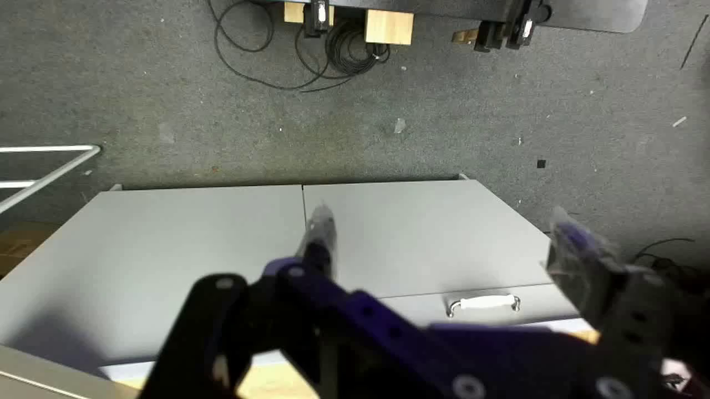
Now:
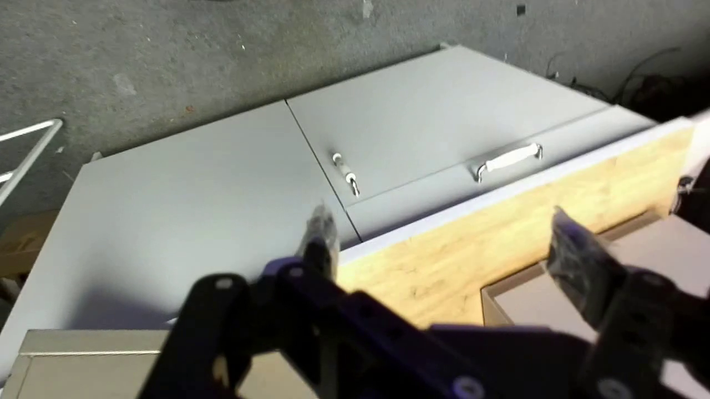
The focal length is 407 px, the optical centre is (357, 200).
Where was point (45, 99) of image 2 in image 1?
[93, 126]
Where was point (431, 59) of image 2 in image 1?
[446, 185]
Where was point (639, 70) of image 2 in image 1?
[651, 250]
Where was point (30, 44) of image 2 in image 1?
[101, 80]
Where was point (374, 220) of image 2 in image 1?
hidden
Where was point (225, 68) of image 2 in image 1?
[258, 143]
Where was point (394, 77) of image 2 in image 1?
[407, 192]
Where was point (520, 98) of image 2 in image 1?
[515, 246]
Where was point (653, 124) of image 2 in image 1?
hidden
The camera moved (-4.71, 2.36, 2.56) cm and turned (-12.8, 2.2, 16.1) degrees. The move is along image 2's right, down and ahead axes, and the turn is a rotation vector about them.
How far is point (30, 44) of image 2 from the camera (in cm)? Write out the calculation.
Same point in image 1: (101, 80)
Lens distortion: small
Corrected for the turn = (101, 80) rotated by (12.8, -2.2, -16.1) degrees = (18, 59)
Shift in y = 59 - 44 = 15 px
Pixels from centre = 59 - 200 = -141 px
Depth = (focal length * move down - pixels from centre * move ahead) / shift = (407 * 2.36 - (-141) * 2.56) / 15 = (960.52 - (-360.96)) / 15 = 1321.48 / 15 = 88.1 cm
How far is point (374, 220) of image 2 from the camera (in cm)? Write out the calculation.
Same point in image 1: hidden, so can't triangulate
Estimated depth: about 62.5 cm
